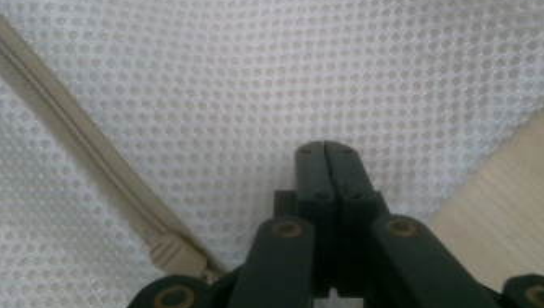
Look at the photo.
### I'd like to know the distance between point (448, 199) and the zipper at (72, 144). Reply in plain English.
~4.5 in

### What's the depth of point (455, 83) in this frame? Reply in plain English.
Roughly 3.9 in.

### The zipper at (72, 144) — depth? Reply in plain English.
Maybe 4.2 in.

